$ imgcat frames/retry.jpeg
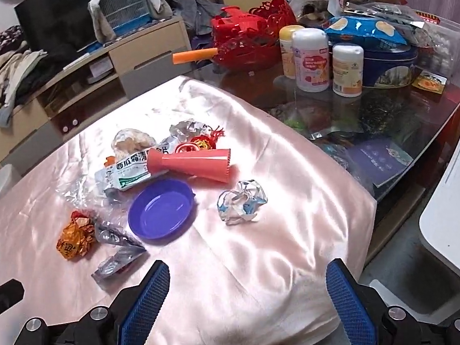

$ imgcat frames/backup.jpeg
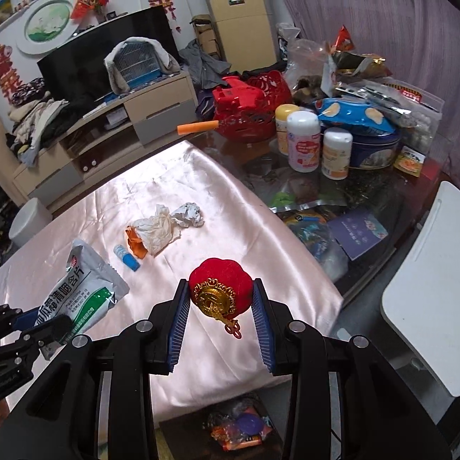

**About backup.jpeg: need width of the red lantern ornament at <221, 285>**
37 mm

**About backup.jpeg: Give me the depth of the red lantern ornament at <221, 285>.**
Close to 109 mm.

